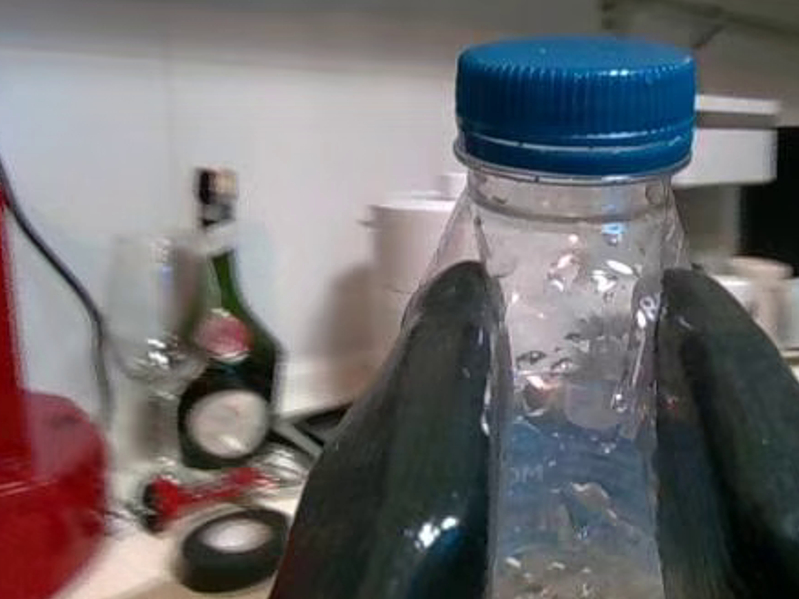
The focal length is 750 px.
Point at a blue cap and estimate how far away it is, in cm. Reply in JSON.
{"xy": [573, 103], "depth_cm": 8.2}
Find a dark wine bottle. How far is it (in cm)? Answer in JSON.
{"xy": [222, 346], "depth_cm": 55.7}
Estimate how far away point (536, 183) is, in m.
0.088
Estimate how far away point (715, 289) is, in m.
0.090
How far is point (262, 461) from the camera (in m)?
0.580
